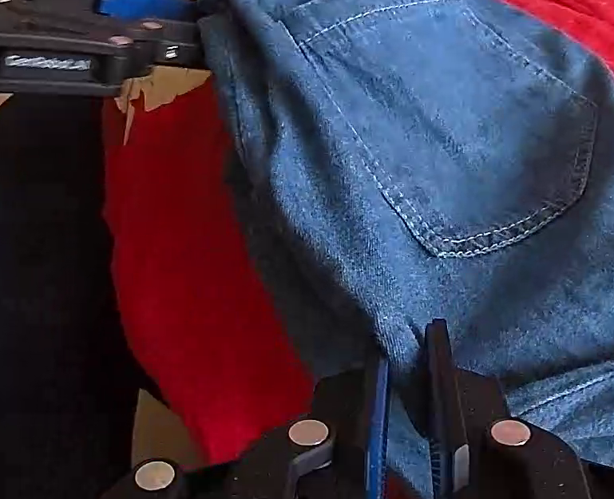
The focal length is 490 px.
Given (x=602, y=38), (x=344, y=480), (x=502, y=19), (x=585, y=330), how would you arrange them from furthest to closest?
(x=602, y=38)
(x=502, y=19)
(x=585, y=330)
(x=344, y=480)

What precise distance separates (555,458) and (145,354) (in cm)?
17.3

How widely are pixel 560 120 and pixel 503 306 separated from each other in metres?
0.083

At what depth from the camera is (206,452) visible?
0.171 meters

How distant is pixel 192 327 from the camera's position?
0.192 m

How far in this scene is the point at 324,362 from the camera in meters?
0.147

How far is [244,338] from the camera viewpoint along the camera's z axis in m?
0.180

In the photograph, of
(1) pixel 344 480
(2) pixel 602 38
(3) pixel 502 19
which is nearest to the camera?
(1) pixel 344 480

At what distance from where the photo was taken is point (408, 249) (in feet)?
0.453

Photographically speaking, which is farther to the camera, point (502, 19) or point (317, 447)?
point (502, 19)

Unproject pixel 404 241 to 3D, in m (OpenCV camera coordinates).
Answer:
(0.028, -0.002, 0.140)

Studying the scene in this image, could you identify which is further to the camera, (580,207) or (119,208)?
(119,208)

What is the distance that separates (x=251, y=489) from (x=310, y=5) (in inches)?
6.66

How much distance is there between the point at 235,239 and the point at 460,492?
150mm

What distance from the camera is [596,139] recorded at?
150 mm

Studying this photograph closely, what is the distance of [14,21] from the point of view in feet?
0.406

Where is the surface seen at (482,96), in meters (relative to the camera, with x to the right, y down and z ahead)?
(0.066, -0.059, 0.173)

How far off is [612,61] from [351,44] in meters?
0.159

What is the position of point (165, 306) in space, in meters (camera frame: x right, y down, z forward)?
(-0.060, 0.024, 0.201)

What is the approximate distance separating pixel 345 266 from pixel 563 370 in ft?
0.214

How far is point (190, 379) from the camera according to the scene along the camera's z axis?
18.4 cm

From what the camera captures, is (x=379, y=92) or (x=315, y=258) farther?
(x=379, y=92)

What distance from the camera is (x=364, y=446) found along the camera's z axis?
0.077m
